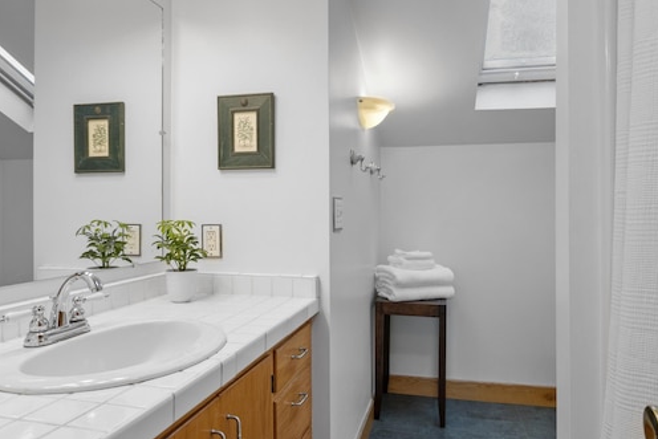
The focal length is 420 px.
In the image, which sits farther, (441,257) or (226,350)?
(441,257)

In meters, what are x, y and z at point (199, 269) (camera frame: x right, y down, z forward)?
(-0.51, 0.20, 1.73)

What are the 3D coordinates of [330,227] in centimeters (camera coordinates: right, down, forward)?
(1, 3, 161)

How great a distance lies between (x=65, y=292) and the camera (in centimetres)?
109

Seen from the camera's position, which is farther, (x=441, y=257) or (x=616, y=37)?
(x=441, y=257)

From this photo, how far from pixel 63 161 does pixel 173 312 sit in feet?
1.88

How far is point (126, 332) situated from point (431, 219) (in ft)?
6.74

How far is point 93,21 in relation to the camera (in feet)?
4.76

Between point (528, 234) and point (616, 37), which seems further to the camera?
point (528, 234)

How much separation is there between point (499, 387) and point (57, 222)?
2603mm

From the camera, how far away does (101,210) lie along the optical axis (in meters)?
1.49

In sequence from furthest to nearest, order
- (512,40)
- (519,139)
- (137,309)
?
(519,139)
(512,40)
(137,309)

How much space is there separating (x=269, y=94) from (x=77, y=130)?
2.13 feet

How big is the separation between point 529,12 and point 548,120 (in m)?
0.64

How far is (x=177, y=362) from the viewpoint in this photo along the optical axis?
2.89ft

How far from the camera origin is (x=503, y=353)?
271cm

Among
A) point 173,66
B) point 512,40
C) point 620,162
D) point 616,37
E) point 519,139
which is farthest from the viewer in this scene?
point 519,139

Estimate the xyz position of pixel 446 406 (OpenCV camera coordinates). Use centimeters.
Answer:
(75, 118, 263)

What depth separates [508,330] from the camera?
8.87 ft

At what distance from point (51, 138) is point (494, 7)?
201 centimetres

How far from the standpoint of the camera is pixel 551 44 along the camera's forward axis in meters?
2.19

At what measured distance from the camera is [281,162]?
5.37ft

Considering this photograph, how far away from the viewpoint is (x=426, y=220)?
281 cm
